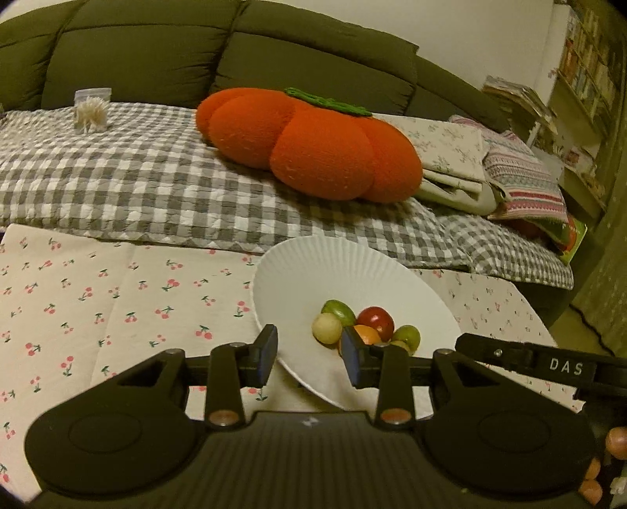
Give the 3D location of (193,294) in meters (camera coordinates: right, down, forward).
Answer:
(-0.107, 0.029, 0.252)

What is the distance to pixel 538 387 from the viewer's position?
0.873ft

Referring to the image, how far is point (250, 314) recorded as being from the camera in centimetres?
24.7

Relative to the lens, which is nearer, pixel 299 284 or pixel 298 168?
pixel 299 284

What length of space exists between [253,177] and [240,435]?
0.333 meters

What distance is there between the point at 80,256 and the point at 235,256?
6.85 inches

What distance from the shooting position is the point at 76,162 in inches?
9.96

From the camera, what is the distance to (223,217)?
305 millimetres

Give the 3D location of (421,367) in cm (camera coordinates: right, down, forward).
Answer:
(4.0, 3.7, 9.4)

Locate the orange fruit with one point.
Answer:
[368, 335]

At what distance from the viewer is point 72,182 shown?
9.53 inches

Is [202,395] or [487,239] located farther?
[487,239]

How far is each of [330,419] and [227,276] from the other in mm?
239

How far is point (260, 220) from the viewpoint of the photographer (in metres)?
0.319

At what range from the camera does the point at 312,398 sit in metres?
0.201

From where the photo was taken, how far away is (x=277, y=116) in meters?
0.311

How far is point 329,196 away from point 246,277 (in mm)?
138

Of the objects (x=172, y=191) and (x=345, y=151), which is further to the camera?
(x=345, y=151)
